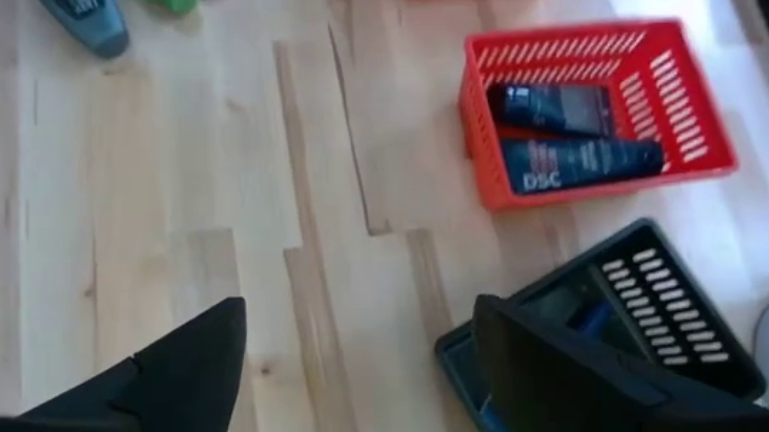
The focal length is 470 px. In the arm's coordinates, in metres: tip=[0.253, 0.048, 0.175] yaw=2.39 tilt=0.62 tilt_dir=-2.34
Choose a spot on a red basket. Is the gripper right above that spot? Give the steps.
Red basket: pixel (592, 110)
Going straight down, the gripper lands at: (337, 350)
Offset right in the image ~ 0.183 m
Offset up in the image ~ 0.168 m
Image right, in the arm's axes = (cos(yaw), sin(yaw)) = (cos(2.39), sin(2.39)) = (-0.731, 0.683)
Image up, in the arm's axes = (-sin(yaw), cos(yaw)) = (-0.683, -0.731)
Move = offset right * image right + offset up * image up = 0.183 * (-0.731, 0.683) + 0.168 * (-0.683, -0.731) = (-0.249, 0.002) m
New position = tip + move = (0.253, 0.048) + (-0.249, 0.002) = (0.004, 0.050) m
Length of the move = sqrt((-0.249)**2 + 0.002**2) = 0.249 m
Lined up (within 0.02 m)? 0.249 >= 0.02, so no
